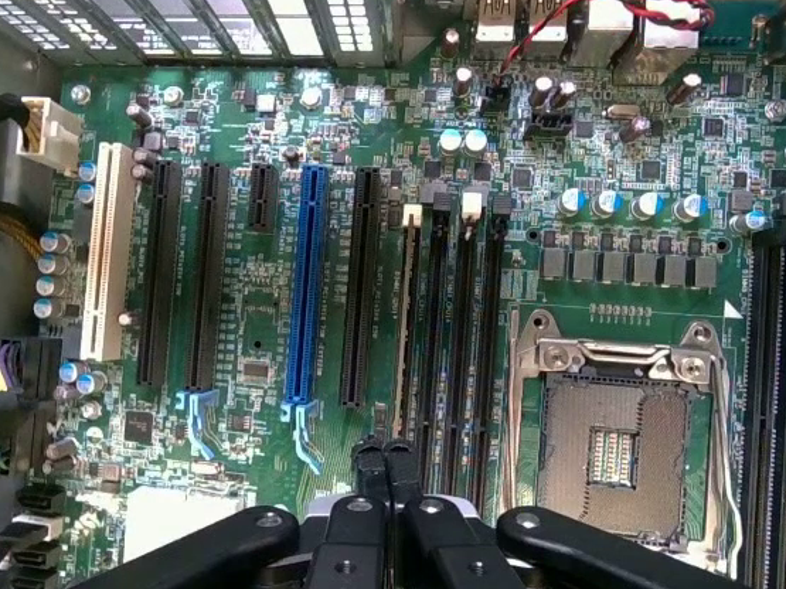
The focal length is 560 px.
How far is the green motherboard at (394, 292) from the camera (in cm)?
21.2
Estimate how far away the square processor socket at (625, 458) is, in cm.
18.9
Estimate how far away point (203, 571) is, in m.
0.087
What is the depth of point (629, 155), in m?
0.205
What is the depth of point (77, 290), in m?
0.231
